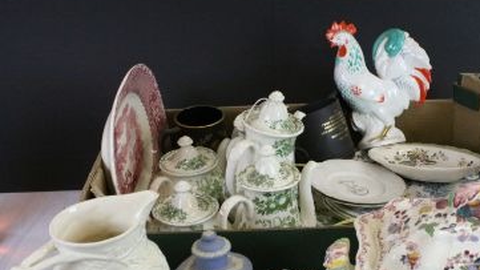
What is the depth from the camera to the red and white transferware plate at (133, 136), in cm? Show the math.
Edges: (145, 64), (117, 194)
True size across the view ≈ 24.0 cm
Apparent size = √((145 - 117)² + (194 - 64)²) = 133 px
Focal length ≈ 750 px
Depth = focal length × true size / apparent size = 750 × 24.0 / 133 = 135.3 cm
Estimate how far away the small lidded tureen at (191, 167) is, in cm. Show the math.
Edges: (158, 167), (224, 167)
True size across the view ≈ 11.2 cm
Apparent size = 224 - 158 = 66 px
Depth = focal length × true size / apparent size = 750 × 11.2 / 66 = 127.3 cm
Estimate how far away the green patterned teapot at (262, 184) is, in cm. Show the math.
Edges: (219, 211), (315, 211)
True size across the view ≈ 15.4 cm
Apparent size = 315 - 219 = 96 px
Depth = focal length × true size / apparent size = 750 × 15.4 / 96 = 120.3 cm
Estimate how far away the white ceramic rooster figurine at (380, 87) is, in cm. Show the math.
Edges: (386, 30), (386, 144)
True size across the view ≈ 22.4 cm
Apparent size = 144 - 30 = 114 px
Depth = focal length × true size / apparent size = 750 × 22.4 / 114 = 147.4 cm
